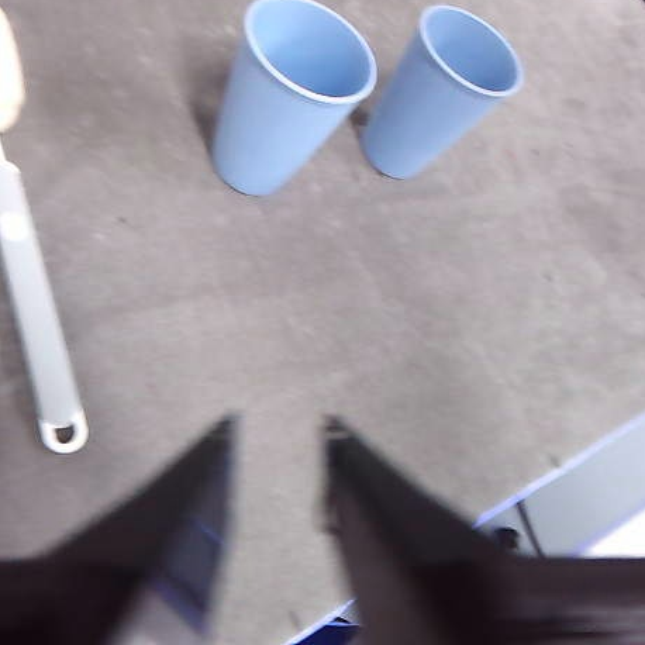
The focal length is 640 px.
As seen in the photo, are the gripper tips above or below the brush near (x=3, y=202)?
Below

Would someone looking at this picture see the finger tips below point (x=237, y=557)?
No

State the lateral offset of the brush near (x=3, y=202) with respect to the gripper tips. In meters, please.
Left 0.152 m

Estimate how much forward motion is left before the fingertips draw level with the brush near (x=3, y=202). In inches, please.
Approximately 9.6 in

